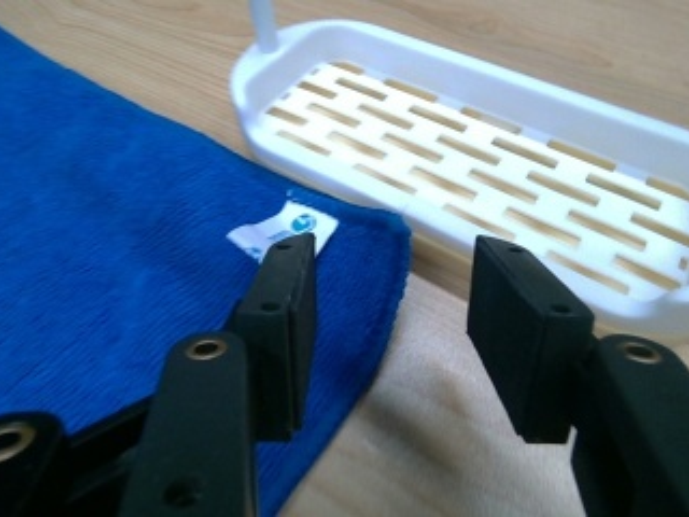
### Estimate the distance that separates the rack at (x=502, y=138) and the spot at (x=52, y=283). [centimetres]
14.7 centimetres

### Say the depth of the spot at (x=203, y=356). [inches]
2.7 inches

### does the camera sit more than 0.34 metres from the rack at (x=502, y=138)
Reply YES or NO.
NO

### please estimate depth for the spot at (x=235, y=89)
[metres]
0.154 metres

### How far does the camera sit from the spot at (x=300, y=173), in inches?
5.8 inches

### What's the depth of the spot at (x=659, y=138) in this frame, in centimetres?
13.3 centimetres

